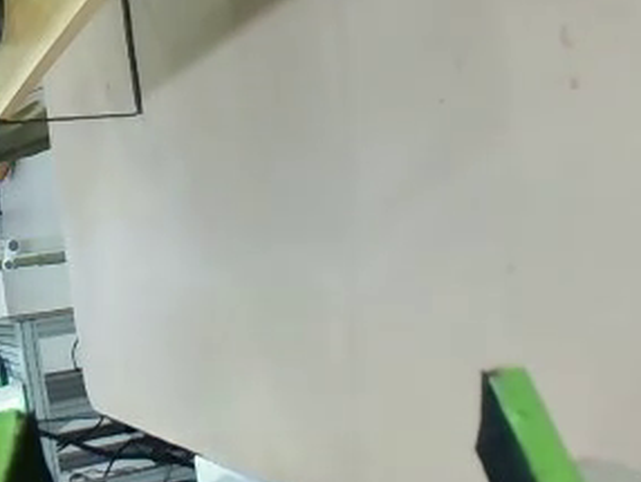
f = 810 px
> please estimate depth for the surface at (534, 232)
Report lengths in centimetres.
40.9
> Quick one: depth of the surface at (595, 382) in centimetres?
38.6
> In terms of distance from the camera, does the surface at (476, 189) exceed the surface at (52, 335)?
No.
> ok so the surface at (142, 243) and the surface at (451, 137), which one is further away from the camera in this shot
surface at (142, 243)
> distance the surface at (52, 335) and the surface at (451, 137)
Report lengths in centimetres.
260.9
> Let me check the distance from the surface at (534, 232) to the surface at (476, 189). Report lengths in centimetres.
4.7
